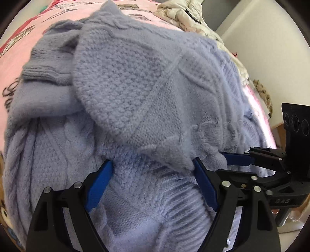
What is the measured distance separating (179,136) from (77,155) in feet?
0.281

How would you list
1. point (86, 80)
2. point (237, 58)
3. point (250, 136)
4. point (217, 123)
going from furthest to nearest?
point (237, 58) > point (250, 136) > point (217, 123) > point (86, 80)

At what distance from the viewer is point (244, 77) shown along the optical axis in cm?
29.8

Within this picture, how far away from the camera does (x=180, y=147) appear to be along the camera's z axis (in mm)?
95

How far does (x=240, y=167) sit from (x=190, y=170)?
0.378 ft

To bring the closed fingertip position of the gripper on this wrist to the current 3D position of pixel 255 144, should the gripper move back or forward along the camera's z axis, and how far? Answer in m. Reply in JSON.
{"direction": "forward", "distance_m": 0.050}

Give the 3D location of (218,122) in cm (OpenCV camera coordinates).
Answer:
(7.2, -0.9, 12.1)

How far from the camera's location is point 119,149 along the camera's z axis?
95 mm

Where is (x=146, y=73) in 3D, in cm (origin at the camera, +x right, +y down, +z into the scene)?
(-0.7, -5.1, 9.7)

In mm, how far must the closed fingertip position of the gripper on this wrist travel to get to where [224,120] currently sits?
105

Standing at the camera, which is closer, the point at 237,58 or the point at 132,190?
the point at 132,190

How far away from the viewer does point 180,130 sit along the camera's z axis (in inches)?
3.90

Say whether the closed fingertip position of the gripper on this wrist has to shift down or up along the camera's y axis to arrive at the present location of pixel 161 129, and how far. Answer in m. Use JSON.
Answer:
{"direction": "up", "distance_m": 0.036}

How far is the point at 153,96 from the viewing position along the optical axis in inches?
3.79

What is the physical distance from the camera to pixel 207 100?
0.122 metres

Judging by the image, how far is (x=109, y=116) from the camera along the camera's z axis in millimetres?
83

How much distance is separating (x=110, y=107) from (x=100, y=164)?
4.7 cm

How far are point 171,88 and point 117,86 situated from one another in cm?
4.7

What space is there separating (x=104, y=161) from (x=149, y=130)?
4.5 centimetres

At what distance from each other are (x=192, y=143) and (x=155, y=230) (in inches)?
3.55

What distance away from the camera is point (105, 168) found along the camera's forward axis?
0.273 feet

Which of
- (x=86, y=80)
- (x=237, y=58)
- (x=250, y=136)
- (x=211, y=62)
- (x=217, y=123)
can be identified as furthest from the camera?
(x=237, y=58)

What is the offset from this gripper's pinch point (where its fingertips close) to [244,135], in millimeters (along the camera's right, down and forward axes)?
(164, -26, 40)

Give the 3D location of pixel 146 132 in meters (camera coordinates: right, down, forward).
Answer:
(-0.006, 0.001, 0.090)

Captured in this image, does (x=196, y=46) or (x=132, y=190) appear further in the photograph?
(x=196, y=46)

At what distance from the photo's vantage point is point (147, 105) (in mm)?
93

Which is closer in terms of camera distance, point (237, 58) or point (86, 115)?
point (86, 115)
